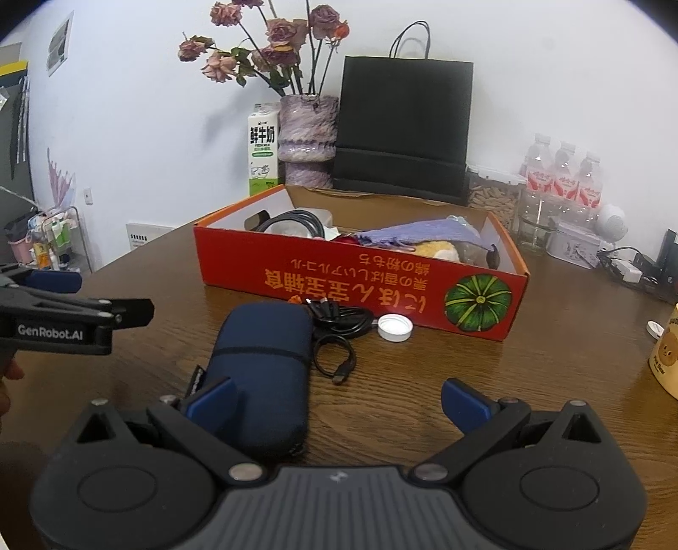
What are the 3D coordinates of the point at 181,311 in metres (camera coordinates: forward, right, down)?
(0.294, -0.163, 0.006)

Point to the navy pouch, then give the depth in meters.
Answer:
(258, 372), 0.188 meters

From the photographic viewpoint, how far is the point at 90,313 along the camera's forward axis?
0.366 ft

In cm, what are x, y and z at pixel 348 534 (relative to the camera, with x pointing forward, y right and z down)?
(4.0, 0.1, 3.6)

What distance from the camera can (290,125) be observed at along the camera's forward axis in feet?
1.86

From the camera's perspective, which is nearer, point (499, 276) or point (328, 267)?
point (499, 276)

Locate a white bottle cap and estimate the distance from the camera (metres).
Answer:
[395,328], 0.269 metres

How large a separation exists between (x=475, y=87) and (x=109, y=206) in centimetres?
147.0

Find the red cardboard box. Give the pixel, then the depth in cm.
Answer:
[360, 279], 27.6 cm

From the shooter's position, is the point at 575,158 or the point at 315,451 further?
the point at 575,158

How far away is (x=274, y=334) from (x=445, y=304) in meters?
0.15

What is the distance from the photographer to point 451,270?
247mm

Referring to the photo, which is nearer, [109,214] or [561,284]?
[561,284]

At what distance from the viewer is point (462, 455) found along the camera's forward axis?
0.201 ft

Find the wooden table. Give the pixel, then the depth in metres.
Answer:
(529,380), 0.228 metres

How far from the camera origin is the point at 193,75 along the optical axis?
691 mm

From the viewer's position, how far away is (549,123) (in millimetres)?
471

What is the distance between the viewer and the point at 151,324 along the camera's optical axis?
273 millimetres

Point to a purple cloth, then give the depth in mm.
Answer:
[419,235], 309 mm

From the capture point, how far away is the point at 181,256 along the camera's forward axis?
415 mm

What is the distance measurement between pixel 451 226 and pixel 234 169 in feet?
2.29

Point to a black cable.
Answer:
(339,334)

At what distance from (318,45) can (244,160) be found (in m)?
0.41
